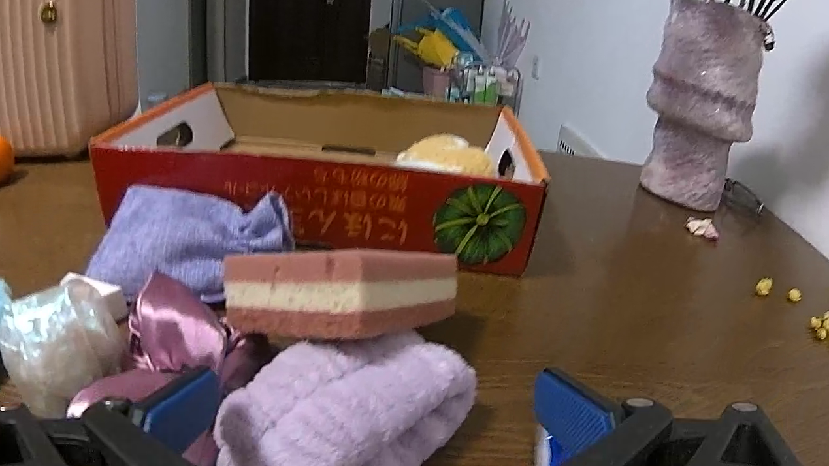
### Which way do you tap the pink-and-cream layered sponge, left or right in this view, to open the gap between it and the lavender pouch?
right

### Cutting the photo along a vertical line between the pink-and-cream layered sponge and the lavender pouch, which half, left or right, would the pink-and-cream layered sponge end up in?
right

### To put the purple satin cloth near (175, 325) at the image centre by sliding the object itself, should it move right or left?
right

